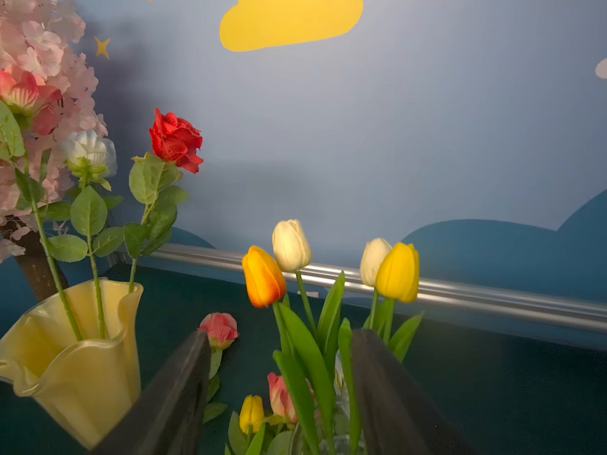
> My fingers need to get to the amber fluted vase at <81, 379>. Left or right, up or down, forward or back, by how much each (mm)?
203 mm to the left, 205 mm down and 116 mm forward, gripper frame.
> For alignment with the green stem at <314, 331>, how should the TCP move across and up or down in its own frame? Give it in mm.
Aligning the claw with the green stem at <314, 331> in the gripper frame takes 36 mm to the right and 134 mm down.
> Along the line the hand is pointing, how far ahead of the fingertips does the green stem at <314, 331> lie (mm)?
Approximately 116 mm.
